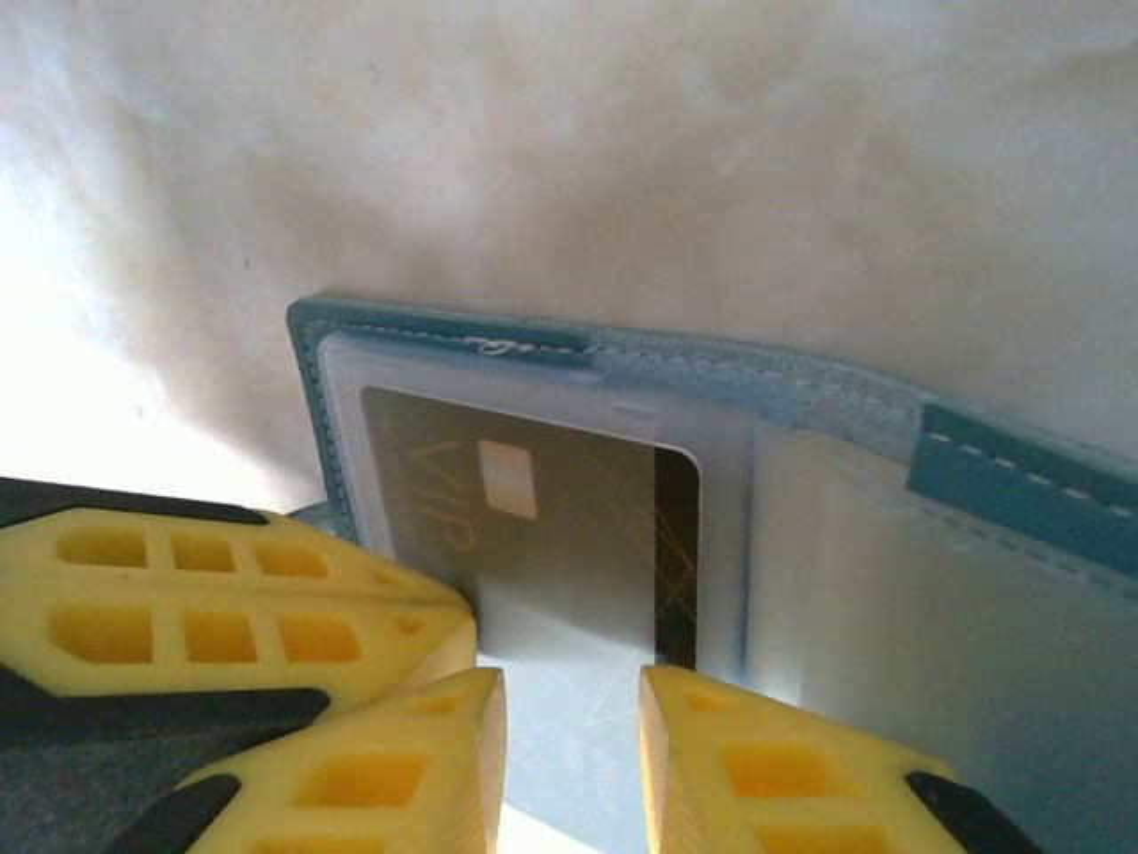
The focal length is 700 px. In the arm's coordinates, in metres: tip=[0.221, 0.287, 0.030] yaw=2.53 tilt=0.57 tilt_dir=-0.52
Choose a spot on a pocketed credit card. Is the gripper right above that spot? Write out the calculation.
Pocketed credit card: at (534, 525)
Going straight down, the gripper lands at: (610, 652)
Gap right in the picture ≈ -0.013 m
Gap up in the picture ≈ 0.017 m
Picture right, in the arm's axes = (cos(yaw), sin(yaw)) = (cos(2.53), sin(2.53)) = (-0.819, 0.574)
Picture up, in the arm's axes = (-sin(yaw), cos(yaw)) = (-0.574, -0.819)
Move = gap right × picture right + gap up × picture up = -0.013 × (-0.819, 0.574) + 0.017 × (-0.574, -0.819) = (0.001, -0.021) m
Target = tip + move = (0.221, 0.287) + (0.001, -0.021) = (0.222, 0.266) m
Distance to move = √(0.001² + (-0.021)²) = 0.021 m
Lined up (within 0.02 m)? 0.021 ≥ 0.02, so no
